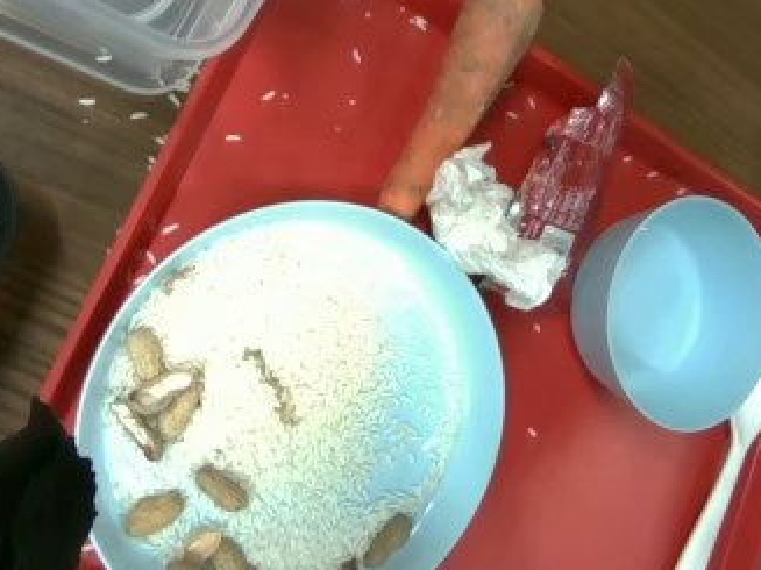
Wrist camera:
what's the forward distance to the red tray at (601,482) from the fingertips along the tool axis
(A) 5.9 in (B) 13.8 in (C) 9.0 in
(C) 9.0 in
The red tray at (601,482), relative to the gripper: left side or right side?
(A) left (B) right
(B) right
